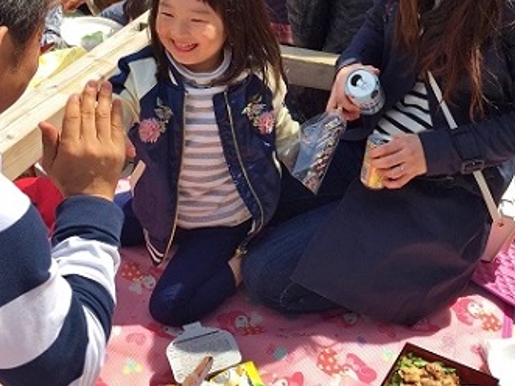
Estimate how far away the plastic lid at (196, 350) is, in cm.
201.6
